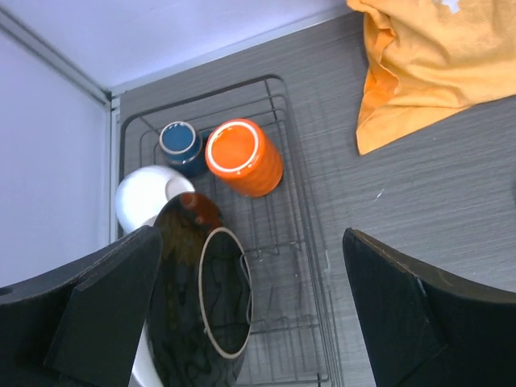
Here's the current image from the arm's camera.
### Of the dark blue cup and the orange mug, which would the gripper's fingertips have to travel farther to reach?
dark blue cup

### gripper left or right of the white bowl located at (146, 189)?
right

